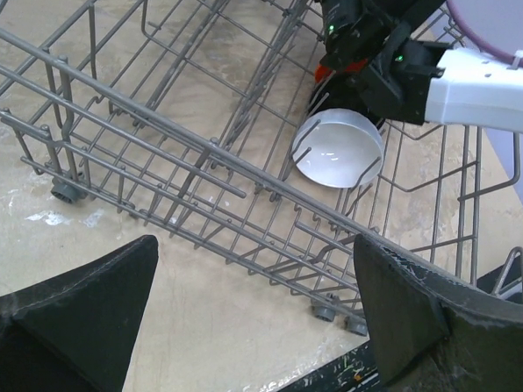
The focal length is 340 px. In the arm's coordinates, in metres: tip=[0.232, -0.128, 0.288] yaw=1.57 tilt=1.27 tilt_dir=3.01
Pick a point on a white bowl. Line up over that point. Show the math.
White bowl: pixel (344, 144)
Where the gripper would land: (171, 299)
Error right in the picture ≈ 0.195 m
Error up in the picture ≈ 0.199 m
Picture right, in the arm's axes = (cos(yaw), sin(yaw)) = (cos(1.57), sin(1.57)) = (0.001, 1.000)
Picture up, in the arm's axes = (-sin(yaw), cos(yaw)) = (-1.000, 0.001)
Move = error right · picture right + error up · picture up = 0.195 · (0.001, 1.000) + 0.199 · (-1.000, 0.001) = (-0.199, 0.195) m
Goal = tip + move = (0.232, -0.128) + (-0.199, 0.195) = (0.033, 0.067) m
Length of the move = √((-0.199)² + 0.195²) = 0.279 m
Lined up before the move (within 0.02 m)? 0.279 ≥ 0.02, so no
